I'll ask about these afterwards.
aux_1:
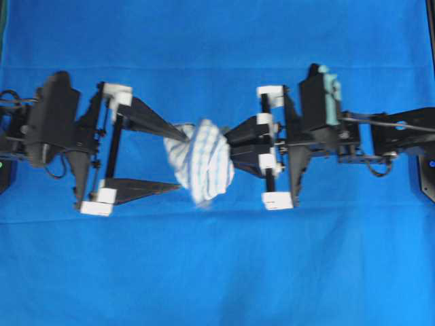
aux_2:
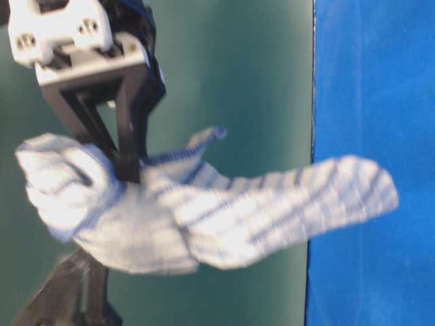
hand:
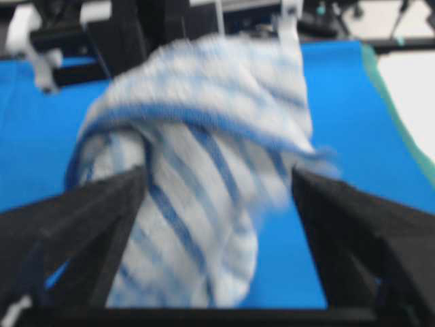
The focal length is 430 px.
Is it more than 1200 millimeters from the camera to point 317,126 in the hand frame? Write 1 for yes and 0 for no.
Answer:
0
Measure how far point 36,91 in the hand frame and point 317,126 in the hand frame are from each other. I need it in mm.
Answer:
Approximately 385 millimeters.
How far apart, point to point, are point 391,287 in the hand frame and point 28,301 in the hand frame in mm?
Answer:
Approximately 74 millimeters.
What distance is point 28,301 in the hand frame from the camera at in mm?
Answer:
Approximately 88 millimeters.
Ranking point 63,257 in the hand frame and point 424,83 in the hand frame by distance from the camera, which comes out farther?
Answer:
Point 424,83 in the hand frame.
